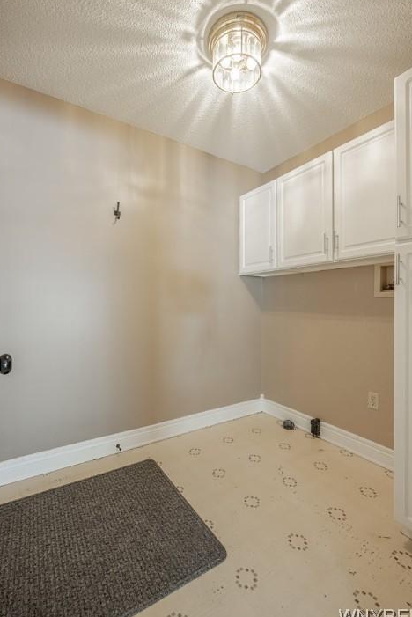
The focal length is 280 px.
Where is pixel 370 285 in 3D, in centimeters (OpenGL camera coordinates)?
(117, 17, -200)

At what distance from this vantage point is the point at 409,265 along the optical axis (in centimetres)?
126

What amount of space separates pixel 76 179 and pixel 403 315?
2.13 meters

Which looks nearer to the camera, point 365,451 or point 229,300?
point 365,451

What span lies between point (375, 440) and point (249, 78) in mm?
2434

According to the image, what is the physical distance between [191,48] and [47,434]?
2465mm

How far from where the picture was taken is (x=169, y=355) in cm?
235

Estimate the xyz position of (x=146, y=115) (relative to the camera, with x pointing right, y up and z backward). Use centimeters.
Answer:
(-44, 142, -200)

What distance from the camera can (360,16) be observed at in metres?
1.28

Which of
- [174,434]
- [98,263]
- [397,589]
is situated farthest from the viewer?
[174,434]

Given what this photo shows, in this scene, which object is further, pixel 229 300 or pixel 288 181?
pixel 229 300

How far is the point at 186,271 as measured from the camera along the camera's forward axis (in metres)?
2.42

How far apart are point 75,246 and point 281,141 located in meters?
1.85

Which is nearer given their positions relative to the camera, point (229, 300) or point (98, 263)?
point (98, 263)

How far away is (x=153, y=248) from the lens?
2247mm

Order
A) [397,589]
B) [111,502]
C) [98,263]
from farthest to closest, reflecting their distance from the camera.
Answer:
[98,263], [111,502], [397,589]

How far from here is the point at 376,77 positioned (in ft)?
5.35

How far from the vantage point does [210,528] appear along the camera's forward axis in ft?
4.67

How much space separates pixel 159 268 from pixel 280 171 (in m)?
1.55

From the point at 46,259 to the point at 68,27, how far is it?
1.24m

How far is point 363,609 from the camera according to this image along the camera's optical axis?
108cm

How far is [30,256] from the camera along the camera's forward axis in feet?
5.84

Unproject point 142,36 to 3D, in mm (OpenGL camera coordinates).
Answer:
(-329, 1401, -1385)
